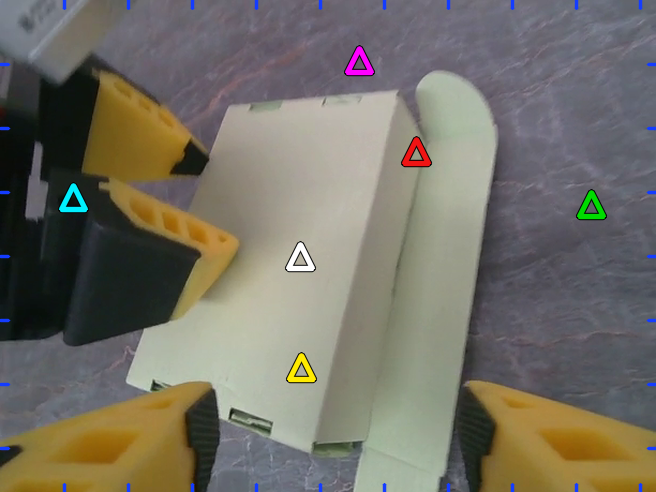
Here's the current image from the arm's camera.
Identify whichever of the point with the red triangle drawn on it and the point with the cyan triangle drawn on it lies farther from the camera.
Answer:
The point with the red triangle drawn on it
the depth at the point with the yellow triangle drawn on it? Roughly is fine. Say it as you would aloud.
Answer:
One hundred fifty-six millimetres
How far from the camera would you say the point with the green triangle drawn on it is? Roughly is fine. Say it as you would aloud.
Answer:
One hundred seventy millimetres
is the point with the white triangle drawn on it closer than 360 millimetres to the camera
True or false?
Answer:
True
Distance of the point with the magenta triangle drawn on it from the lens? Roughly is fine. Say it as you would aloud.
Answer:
Two hundred fifty-eight millimetres
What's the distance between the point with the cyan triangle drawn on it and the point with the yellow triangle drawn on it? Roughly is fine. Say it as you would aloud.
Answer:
Ninety-four millimetres
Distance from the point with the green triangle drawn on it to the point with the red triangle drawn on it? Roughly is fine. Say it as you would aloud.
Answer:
Seventy-eight millimetres
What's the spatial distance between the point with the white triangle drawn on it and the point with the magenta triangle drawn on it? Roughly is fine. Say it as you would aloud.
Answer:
One hundred fifty millimetres
